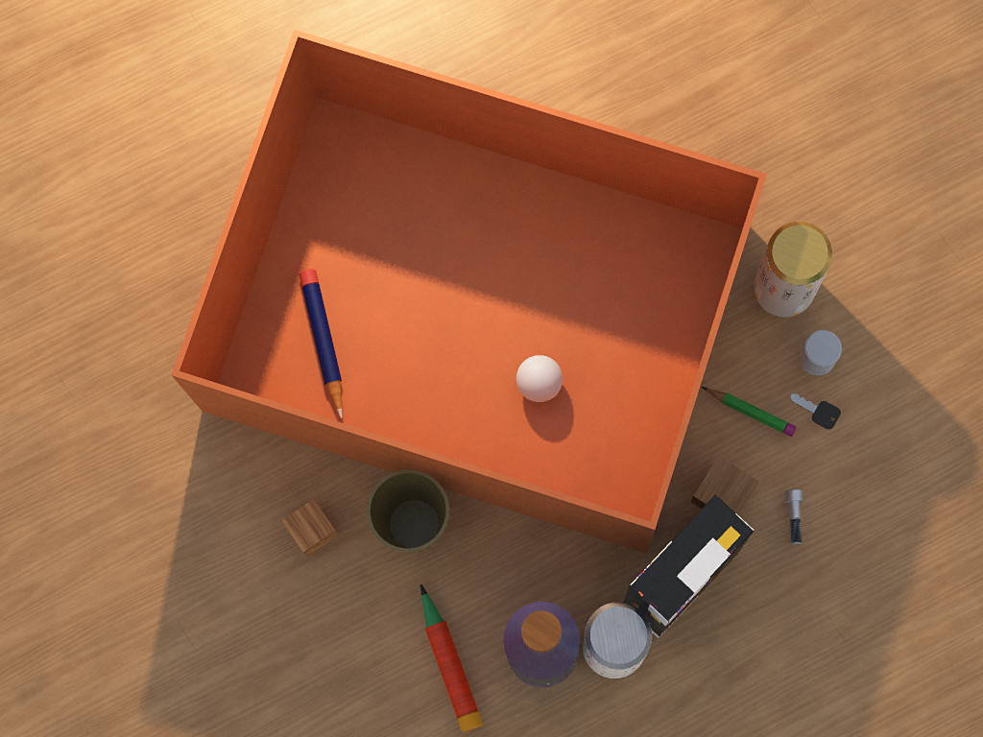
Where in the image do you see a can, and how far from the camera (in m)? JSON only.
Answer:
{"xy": [616, 639], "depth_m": 1.871}

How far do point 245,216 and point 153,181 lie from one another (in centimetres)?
17.4

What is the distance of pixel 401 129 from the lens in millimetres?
2088

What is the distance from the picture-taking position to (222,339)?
2.012m

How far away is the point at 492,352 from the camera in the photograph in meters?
2.049

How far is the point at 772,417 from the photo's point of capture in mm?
2026

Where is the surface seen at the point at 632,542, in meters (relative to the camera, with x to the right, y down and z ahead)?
(0.117, 0.145, 1.976)

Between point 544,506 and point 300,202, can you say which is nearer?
point 544,506

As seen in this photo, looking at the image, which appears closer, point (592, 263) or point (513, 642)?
point (513, 642)

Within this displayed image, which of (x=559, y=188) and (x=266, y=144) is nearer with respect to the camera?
(x=266, y=144)

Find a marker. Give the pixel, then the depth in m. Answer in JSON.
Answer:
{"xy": [322, 336], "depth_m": 2.040}

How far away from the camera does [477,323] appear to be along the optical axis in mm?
2054

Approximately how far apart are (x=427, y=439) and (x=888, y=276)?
0.422 metres

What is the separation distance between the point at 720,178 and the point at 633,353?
19.1 centimetres

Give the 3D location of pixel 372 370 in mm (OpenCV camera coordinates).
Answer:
(-102, 2, 2049)

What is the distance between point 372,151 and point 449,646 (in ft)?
1.440

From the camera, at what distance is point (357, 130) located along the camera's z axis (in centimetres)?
208.9

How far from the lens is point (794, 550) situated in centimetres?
201.5

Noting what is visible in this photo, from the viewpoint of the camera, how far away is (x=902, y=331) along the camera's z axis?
2047 mm
